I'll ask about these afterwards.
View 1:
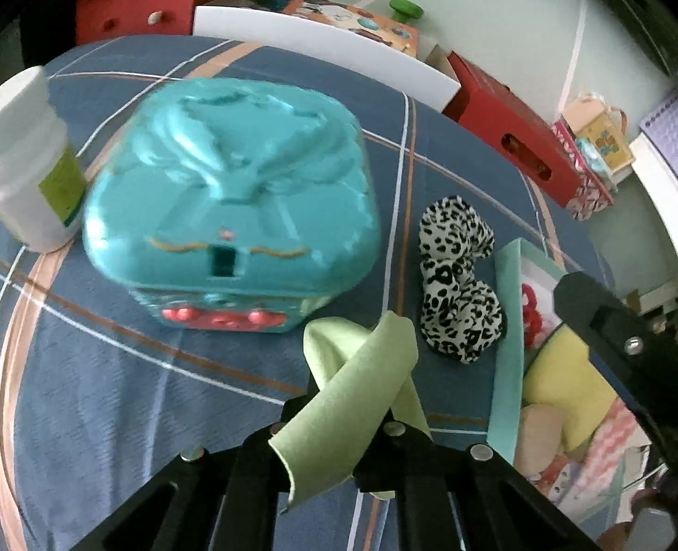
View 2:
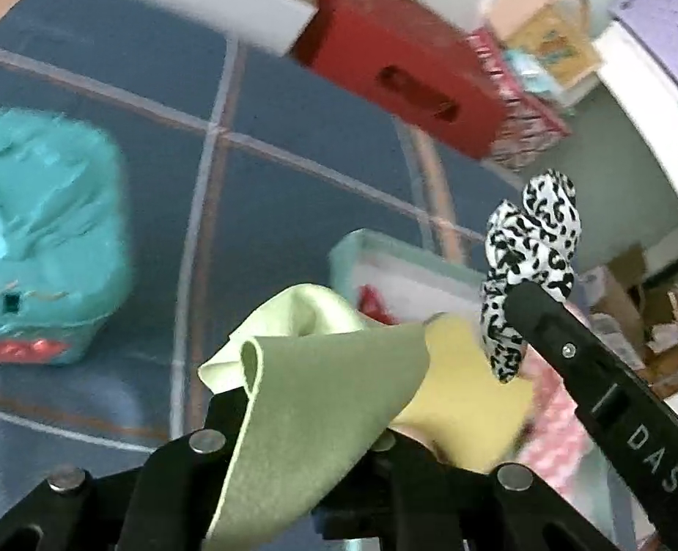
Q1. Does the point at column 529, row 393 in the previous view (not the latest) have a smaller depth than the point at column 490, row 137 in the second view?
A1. Yes.

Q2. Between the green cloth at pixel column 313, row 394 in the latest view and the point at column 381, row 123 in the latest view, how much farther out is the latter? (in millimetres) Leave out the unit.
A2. 357

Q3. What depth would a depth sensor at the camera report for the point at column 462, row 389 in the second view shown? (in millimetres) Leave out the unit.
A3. 242

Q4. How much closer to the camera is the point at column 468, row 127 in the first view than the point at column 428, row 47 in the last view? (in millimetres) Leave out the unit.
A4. 151

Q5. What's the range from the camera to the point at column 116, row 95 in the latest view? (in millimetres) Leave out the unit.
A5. 256

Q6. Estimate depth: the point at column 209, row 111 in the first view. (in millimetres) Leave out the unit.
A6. 65

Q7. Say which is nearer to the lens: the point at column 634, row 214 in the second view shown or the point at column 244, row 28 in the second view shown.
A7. point at column 244, row 28 in the second view shown

